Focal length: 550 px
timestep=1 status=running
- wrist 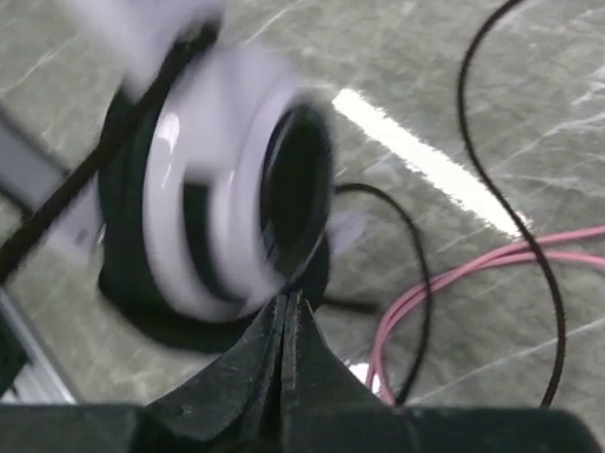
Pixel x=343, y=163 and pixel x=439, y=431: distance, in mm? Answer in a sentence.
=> In the real scene, pixel x=343, y=163 and pixel x=439, y=431 are separated by 343 mm, point to point.
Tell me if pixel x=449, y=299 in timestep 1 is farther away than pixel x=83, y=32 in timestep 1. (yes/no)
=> No.
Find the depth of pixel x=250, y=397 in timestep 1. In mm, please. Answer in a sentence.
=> Relative to the camera, pixel x=250, y=397 in timestep 1 sits at a depth of 79 mm.
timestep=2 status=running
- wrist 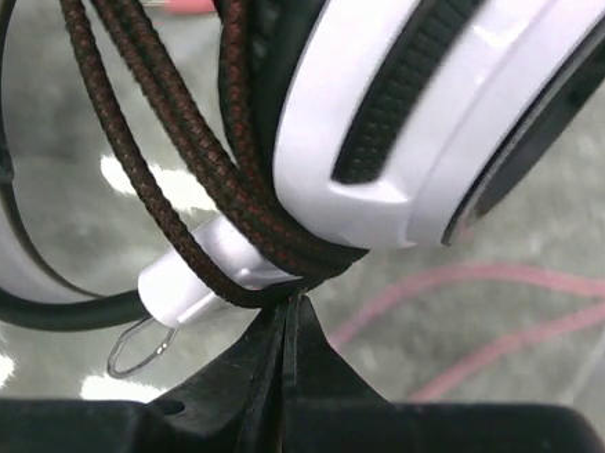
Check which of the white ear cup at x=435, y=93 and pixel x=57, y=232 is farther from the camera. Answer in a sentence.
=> Out of the white ear cup at x=435, y=93 and pixel x=57, y=232, the one further from the camera is pixel x=57, y=232.
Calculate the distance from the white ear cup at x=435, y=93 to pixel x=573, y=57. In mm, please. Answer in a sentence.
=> The distance of the white ear cup at x=435, y=93 from pixel x=573, y=57 is about 18 mm.
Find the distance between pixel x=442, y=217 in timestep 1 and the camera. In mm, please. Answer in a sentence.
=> Pixel x=442, y=217 in timestep 1 lies at roughly 337 mm from the camera.
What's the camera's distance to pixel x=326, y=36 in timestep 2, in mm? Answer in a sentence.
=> The distance from the camera to pixel x=326, y=36 in timestep 2 is 76 mm.
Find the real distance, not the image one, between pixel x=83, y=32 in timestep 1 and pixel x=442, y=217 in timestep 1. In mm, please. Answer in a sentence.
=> The 3D distance between pixel x=83, y=32 in timestep 1 and pixel x=442, y=217 in timestep 1 comes to 375 mm.
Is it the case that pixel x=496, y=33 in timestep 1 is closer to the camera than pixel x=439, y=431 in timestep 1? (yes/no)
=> No.
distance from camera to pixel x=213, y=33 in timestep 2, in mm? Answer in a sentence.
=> From the lens, pixel x=213, y=33 in timestep 2 is about 269 mm away.
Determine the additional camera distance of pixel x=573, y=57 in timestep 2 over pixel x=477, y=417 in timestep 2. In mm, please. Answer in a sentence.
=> Pixel x=573, y=57 in timestep 2 is farther from the camera than pixel x=477, y=417 in timestep 2 by 39 mm.
